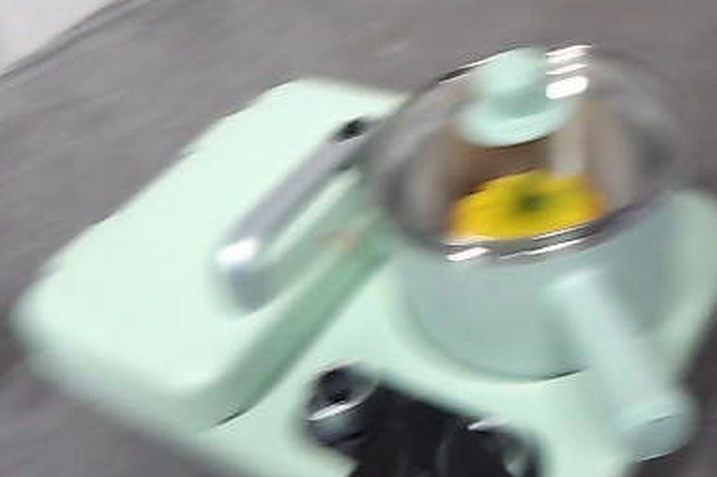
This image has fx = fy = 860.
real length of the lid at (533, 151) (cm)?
14.8 centimetres.
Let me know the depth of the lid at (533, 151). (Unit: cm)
42.3 centimetres.
